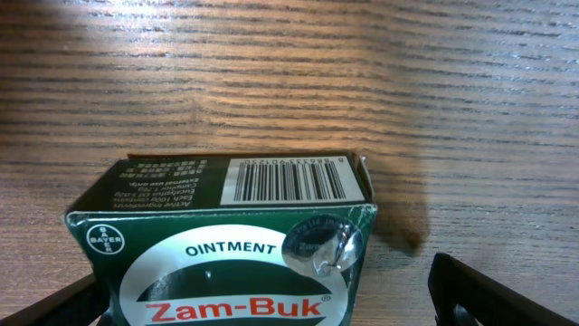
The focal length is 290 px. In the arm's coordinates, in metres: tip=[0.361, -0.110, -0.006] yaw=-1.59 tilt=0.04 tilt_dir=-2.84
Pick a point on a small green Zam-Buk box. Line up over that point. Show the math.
Small green Zam-Buk box: pixel (222, 236)
Where the gripper would land: (287, 251)
Gap right in the image ≈ -0.015 m
Gap up in the image ≈ 0.032 m
Image right, in the arm's axes = (cos(yaw), sin(yaw)) = (cos(-1.59), sin(-1.59)) = (-0.019, -1.000)
Image up, in the arm's axes = (-sin(yaw), cos(yaw)) = (1.000, -0.019)
Move = gap right × image right + gap up × image up = -0.015 × (-0.019, -1.000) + 0.032 × (1.000, -0.019) = (0.032, 0.014) m
New position = tip + move = (0.361, -0.110) + (0.032, 0.014) = (0.393, -0.096) m
Length of the move = √(0.032² + 0.014²) = 0.035 m
Lined up to begin with (within 0.02 m)? 0.035 ≥ 0.02, so no
